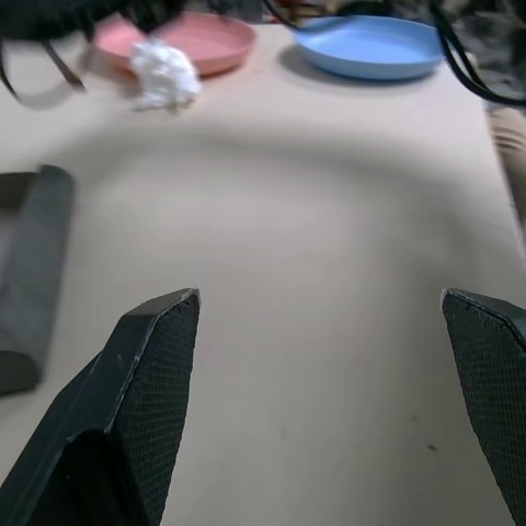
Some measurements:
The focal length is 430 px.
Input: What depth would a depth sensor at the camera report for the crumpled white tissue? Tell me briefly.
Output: Maybe 40.1 cm.
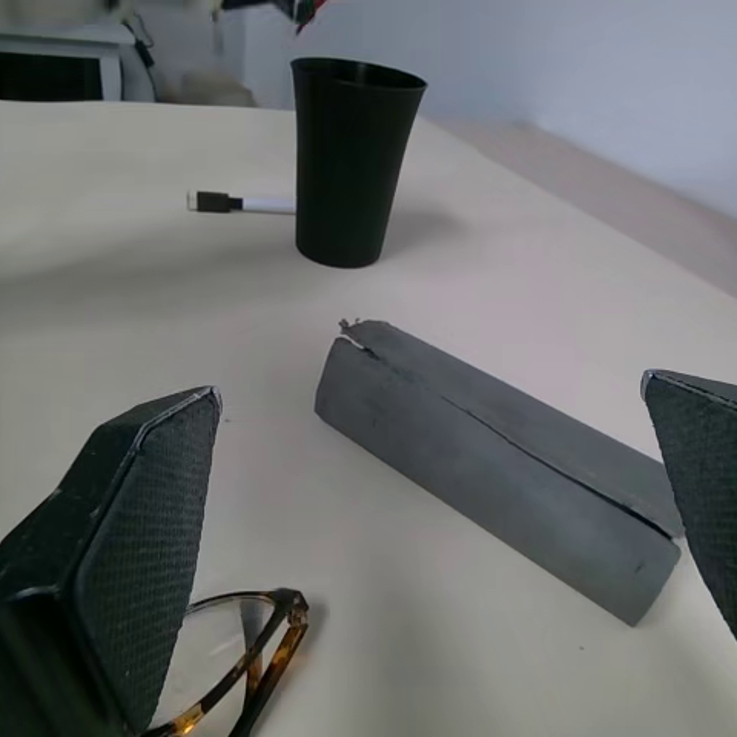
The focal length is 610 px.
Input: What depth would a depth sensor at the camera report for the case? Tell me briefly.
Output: Maybe 22.3 cm.
